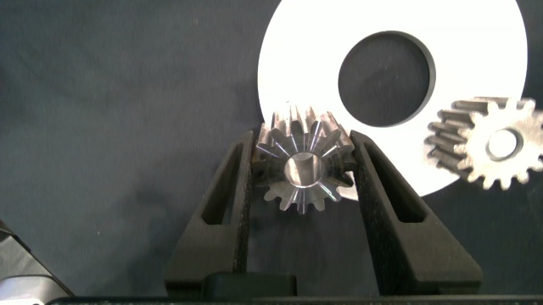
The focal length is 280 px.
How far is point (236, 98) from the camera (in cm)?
16.1
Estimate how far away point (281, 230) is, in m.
0.178
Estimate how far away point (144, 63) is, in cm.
16.2
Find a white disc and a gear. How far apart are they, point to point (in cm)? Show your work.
White disc: pixel (467, 32), depth ~ 13.1 cm
Gear: pixel (487, 140), depth ~ 11.9 cm
Gap in the image plane ~ 5.2 cm
Depth gap = 13.1 - 11.9 = 1.2 cm
Distance = sqrt(gap in the image plane**2 + depth gap**2) = sqrt(5.2**2 + 1.2**2) = 5.3 cm
